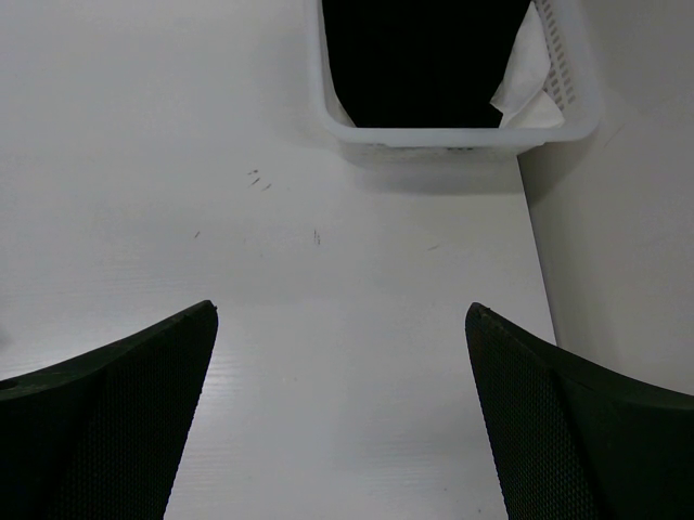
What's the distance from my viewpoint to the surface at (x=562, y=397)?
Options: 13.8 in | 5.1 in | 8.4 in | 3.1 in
3.1 in

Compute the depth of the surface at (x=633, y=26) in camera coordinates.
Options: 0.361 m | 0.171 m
0.361 m

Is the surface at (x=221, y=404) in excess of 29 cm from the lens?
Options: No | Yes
Yes

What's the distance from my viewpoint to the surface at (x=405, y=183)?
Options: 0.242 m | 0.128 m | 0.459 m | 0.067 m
0.459 m

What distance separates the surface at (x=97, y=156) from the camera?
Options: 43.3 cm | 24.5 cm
43.3 cm

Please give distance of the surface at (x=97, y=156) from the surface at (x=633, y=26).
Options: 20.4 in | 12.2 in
20.4 in

